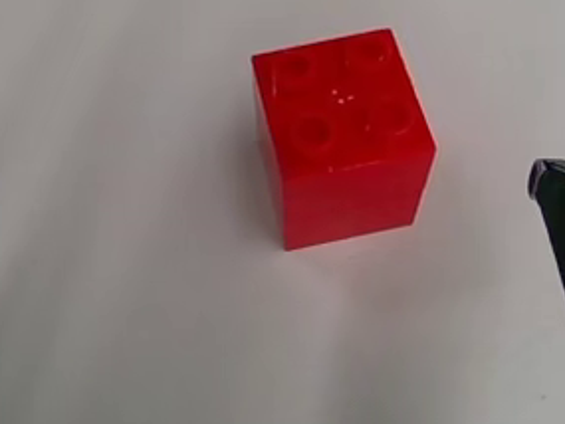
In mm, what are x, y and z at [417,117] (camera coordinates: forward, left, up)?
(153, -26, 19)

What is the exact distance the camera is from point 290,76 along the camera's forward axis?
0.157 meters

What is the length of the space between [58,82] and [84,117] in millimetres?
15

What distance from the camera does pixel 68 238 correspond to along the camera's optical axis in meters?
0.184

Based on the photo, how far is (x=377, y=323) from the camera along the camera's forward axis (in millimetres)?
176

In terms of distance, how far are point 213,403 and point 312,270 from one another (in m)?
0.036

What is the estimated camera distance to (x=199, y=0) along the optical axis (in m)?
0.216

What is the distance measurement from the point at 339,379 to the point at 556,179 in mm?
83

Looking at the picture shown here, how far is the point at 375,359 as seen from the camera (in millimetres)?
173

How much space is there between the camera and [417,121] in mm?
153

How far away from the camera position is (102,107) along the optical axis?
0.200 metres

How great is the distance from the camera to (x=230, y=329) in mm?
176

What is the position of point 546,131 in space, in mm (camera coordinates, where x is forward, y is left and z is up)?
(195, -64, 20)

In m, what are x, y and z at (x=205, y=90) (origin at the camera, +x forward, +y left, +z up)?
(0.202, 0.021, 0.032)

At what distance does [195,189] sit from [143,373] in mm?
45

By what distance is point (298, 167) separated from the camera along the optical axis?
14.9 cm

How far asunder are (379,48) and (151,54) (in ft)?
0.245

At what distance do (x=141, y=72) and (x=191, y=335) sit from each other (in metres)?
0.073
